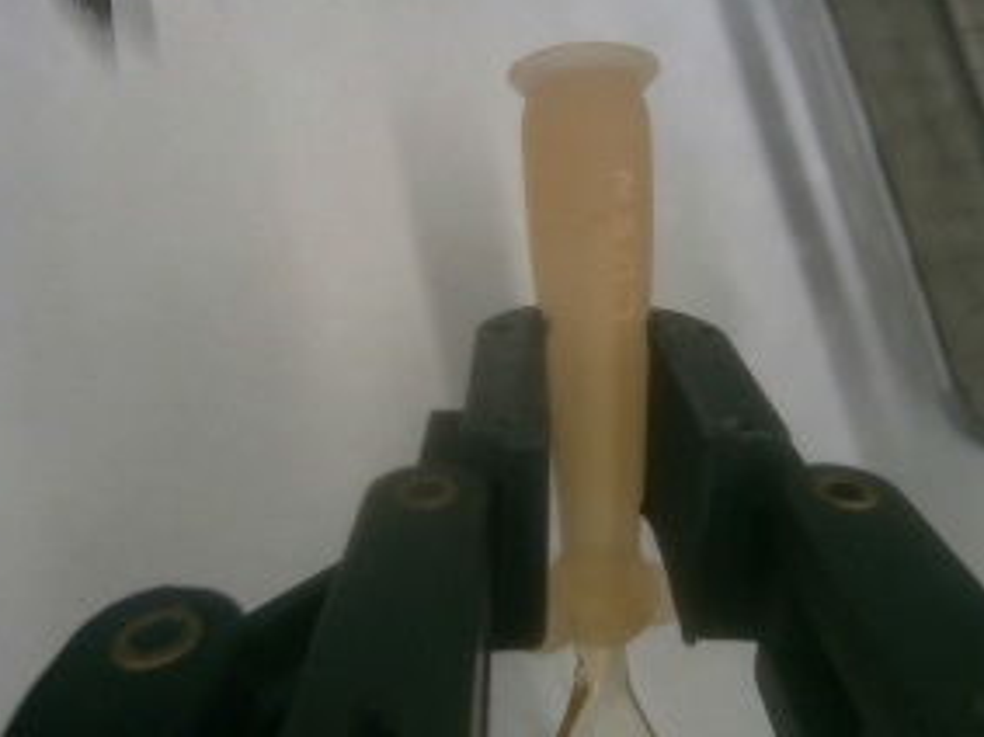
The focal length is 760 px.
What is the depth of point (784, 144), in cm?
16.2
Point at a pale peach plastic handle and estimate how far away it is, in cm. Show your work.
Pixel: (582, 85)
Edges: (583, 46), (587, 641)
Size in the image = sqrt((587 - 583)**2 + (641 - 46)**2) = 595 px
Real size ~ 6.9 cm
Depth = focal length * real size / size in the image = 760 * 6.9 / 595 = 8.8 cm
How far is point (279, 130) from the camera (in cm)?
14.9
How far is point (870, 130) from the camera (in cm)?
16.2
